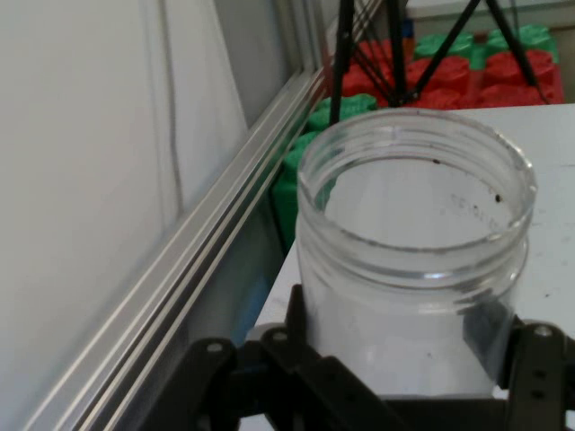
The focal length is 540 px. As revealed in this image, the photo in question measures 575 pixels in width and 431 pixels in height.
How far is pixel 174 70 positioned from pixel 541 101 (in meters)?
0.574

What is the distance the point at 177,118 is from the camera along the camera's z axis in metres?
0.767

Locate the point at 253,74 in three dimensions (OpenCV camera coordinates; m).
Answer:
(-0.060, -0.255, 0.980)

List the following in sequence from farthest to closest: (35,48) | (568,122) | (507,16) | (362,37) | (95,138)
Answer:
(362,37) → (507,16) → (568,122) → (95,138) → (35,48)

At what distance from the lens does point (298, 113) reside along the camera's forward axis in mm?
991

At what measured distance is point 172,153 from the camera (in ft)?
2.484

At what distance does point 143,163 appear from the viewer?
0.699m

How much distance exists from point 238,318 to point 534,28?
2.699 ft

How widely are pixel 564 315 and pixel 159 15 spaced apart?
59.2 cm

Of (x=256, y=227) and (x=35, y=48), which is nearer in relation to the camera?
(x=35, y=48)

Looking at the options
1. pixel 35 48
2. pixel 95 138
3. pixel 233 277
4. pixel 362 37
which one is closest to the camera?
pixel 35 48

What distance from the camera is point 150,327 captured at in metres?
0.581

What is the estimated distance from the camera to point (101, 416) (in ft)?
1.665

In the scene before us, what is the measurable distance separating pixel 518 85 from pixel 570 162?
0.357 meters

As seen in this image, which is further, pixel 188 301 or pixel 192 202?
pixel 192 202

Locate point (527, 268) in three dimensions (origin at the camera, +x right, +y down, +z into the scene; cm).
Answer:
(22.4, 4.8, 51.2)

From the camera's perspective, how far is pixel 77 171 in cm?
59.5

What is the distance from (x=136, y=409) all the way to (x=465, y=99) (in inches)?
29.21

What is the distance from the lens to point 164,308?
60.3cm

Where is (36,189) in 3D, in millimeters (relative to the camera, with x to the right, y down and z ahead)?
(-248, -26, 542)

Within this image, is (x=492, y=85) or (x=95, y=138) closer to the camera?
(x=95, y=138)

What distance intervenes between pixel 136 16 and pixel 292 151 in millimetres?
338

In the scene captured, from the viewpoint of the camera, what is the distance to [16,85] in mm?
521
